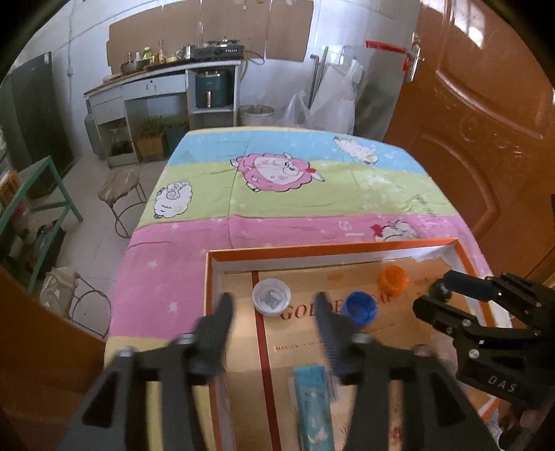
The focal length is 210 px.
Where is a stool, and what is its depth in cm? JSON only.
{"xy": [120, 184], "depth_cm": 83.6}
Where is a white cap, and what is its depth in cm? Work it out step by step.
Pixel: (271, 297)
Opposite edges: (252, 297), (290, 297)
Apparent span = 290 - 252 = 38 px
Actual span: about 3.1 cm
Depth = focal length * actual span / apparent span = 210 * 3.1 / 38 = 17.1 cm
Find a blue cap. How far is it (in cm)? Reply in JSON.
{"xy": [361, 307], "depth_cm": 16.7}
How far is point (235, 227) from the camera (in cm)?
22.4
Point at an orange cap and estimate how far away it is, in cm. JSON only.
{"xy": [393, 278], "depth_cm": 19.1}
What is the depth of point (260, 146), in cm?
34.6
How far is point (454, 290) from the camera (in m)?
0.142
